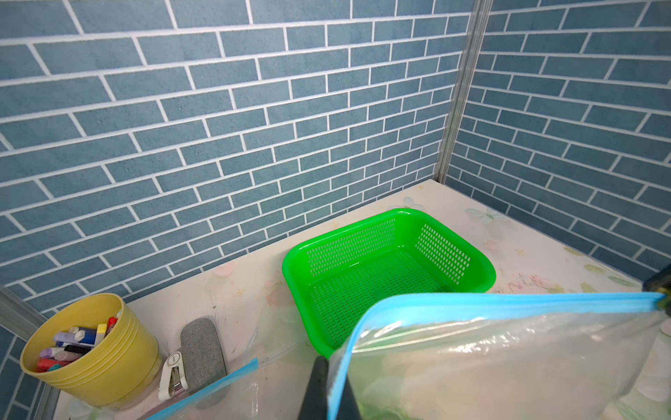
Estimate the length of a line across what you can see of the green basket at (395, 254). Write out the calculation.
Actual span ≈ 35.8 cm
Opposite edges: (297, 307), (462, 238)
Span in pixels = √((462 − 297)² + (307 − 238)²) = 179 px
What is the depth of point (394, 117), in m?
0.695
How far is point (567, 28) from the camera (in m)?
0.527
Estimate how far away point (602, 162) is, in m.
0.551
